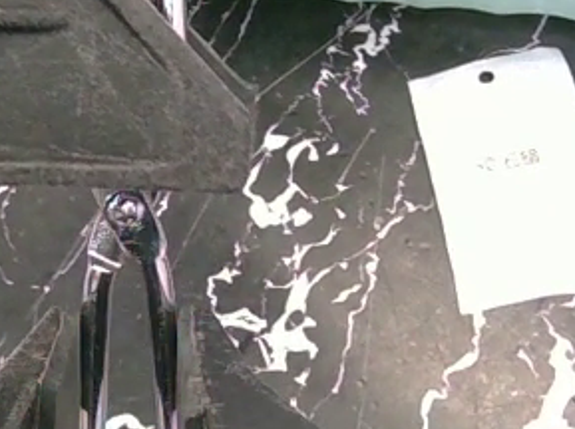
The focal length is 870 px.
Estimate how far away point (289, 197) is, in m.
0.351
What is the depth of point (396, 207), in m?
0.339
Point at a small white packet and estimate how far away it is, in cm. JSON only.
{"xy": [498, 108], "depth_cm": 33.2}
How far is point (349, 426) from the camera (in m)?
0.326
